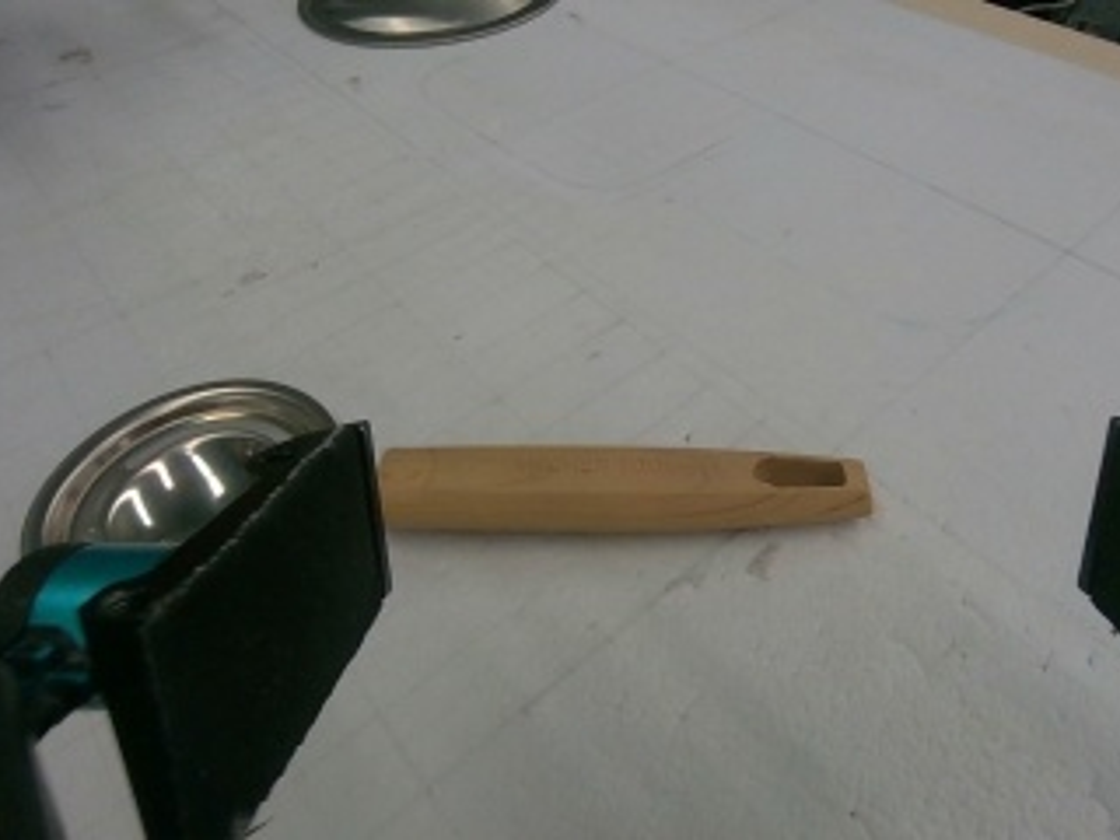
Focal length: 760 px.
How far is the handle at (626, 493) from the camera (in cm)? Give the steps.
True span ≈ 2.0 cm
Opposite edges: (626, 449), (626, 533)
Apparent span = 533 - 449 = 84 px
Depth = focal length × true span / apparent span = 760 × 2.0 / 84 = 18.1 cm
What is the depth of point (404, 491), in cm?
17.9
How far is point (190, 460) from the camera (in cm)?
20.5
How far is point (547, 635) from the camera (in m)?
0.170
